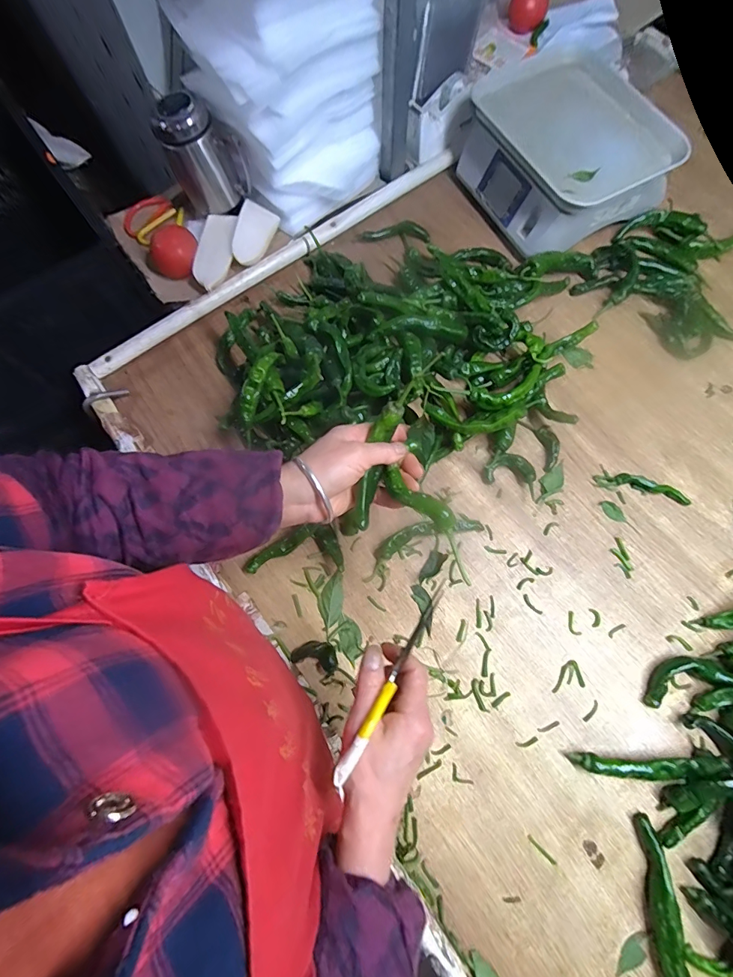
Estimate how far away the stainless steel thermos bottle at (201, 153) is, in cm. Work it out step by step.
Opposite edges: (175, 91), (235, 213)
True span ≈ 20.3 cm
Apparent span = √((235 − 175)² + (213 − 91)²) = 136 px
Focal length ≈ 420 px
Distance from the camera = focal length × true span / apparent span = 420 × 20.3 / 136 = 62.7 cm
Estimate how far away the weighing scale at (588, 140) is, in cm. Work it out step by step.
Opposite edges: (504, 66), (628, 220)
True span ≈ 30.8 cm
Apparent span = √((628 − 504)² + (220 − 66)²) = 198 px
Distance from the camera = focal length × true span / apparent span = 420 × 30.8 / 198 = 65.3 cm
